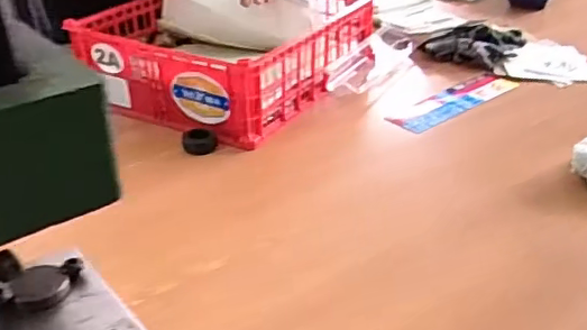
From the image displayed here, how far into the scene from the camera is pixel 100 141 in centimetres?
18.3

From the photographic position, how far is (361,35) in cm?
118.8

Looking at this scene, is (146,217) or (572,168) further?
(572,168)

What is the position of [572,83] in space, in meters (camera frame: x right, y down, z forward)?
(0.494, -0.144, 1.118)

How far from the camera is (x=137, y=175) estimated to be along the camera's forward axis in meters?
0.814

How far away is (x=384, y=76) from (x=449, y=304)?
61.5 cm

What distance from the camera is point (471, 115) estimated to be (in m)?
1.032

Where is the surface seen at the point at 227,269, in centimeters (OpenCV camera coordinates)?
(-7.2, 11.5, 70.5)

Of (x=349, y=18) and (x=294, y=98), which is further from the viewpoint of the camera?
(x=349, y=18)

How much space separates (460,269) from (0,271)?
557mm

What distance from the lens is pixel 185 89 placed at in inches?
38.53

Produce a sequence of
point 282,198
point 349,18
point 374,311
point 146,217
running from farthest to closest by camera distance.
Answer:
point 349,18 → point 282,198 → point 146,217 → point 374,311

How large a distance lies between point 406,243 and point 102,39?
1.877 ft

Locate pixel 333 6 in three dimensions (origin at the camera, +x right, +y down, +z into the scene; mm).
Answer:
(77, -300, 1232)

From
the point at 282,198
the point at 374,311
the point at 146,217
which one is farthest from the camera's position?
the point at 282,198

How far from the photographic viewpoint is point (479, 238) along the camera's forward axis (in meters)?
0.757

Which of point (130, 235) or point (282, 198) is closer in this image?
point (130, 235)

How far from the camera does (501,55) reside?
1.177m

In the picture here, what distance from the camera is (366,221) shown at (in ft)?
2.631

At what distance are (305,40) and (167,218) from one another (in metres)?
0.400

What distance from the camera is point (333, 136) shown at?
3.306ft

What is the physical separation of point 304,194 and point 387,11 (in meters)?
0.676

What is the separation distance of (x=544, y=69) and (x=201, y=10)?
0.611 m
